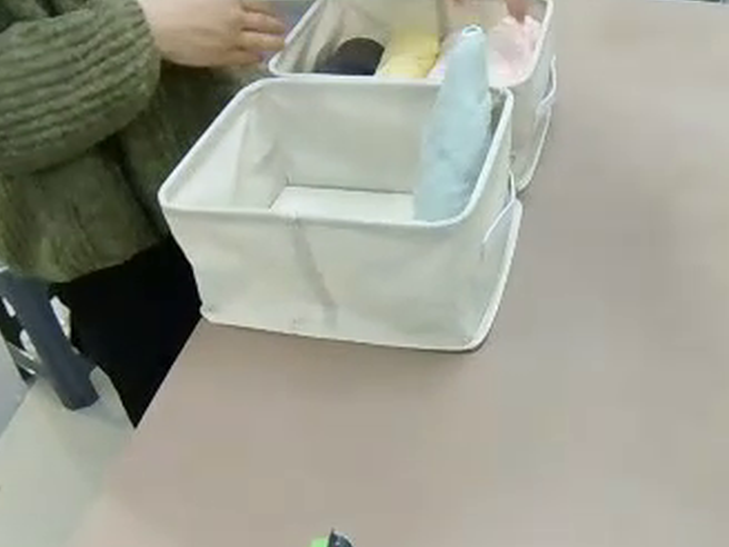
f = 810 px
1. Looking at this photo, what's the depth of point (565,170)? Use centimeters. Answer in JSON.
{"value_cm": 85.4}
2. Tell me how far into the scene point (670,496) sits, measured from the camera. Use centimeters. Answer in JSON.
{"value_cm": 55.3}
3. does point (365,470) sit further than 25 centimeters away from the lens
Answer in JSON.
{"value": true}
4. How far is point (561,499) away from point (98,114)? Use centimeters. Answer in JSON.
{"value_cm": 47.8}
